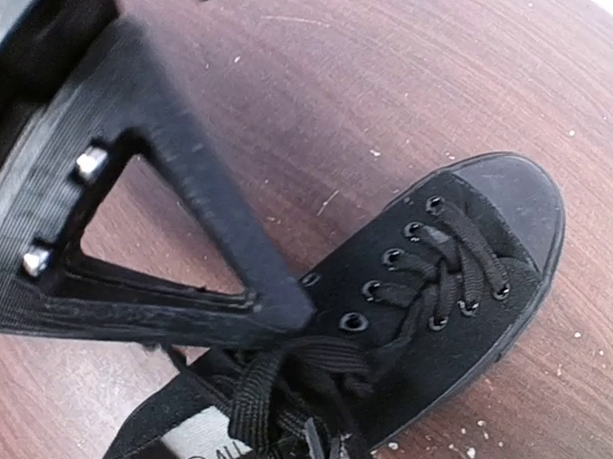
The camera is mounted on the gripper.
Please tell me the depth of the pale insole located at (183,451) as seen from the camera. Measure in inches. Just the number.
Answer:
5.3
Is the spot at (496,210) further back in the scene than the spot at (502,94)? Answer yes or no.
Answer:
No.
How far are the spot at (38,375) and the pale insole located at (183,451) from each other? Measure in inches. Just the number.
Answer:
3.9
